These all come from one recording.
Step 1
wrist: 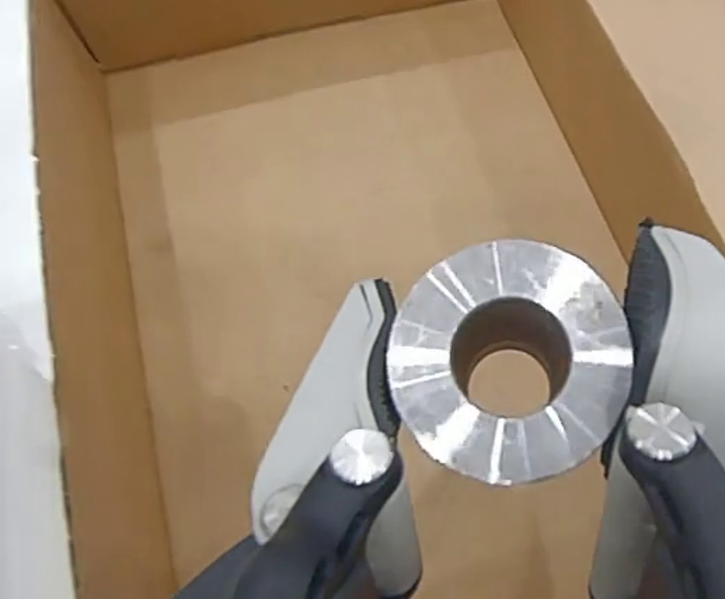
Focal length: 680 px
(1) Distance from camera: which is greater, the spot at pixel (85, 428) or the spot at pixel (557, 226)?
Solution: The spot at pixel (557, 226).
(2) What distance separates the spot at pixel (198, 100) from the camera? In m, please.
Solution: 0.346 meters.
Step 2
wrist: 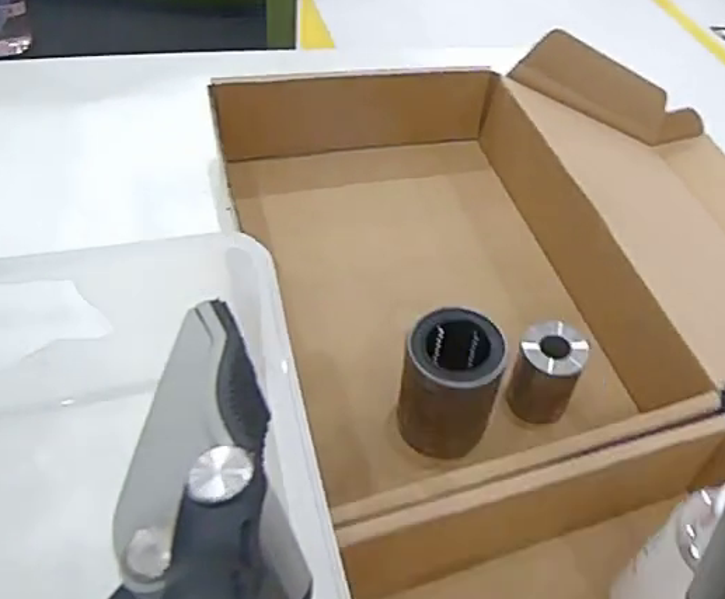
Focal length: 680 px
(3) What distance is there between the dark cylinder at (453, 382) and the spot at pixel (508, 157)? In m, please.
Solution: 0.253 meters.
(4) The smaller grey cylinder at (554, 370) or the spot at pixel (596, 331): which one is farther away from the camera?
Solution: The spot at pixel (596, 331).
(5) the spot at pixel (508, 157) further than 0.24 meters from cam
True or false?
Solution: True.
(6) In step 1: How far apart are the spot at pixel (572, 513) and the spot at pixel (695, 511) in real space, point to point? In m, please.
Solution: 0.180 meters.
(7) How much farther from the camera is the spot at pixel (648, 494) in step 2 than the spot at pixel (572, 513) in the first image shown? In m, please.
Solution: 0.104 meters.
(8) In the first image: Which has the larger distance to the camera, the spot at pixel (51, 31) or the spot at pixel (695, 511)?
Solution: The spot at pixel (51, 31).
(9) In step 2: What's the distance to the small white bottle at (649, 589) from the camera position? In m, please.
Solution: 0.275 meters.
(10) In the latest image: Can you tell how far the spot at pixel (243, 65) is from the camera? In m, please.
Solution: 0.617 meters.
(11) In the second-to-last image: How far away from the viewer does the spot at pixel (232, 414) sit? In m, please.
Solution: 0.277 meters.
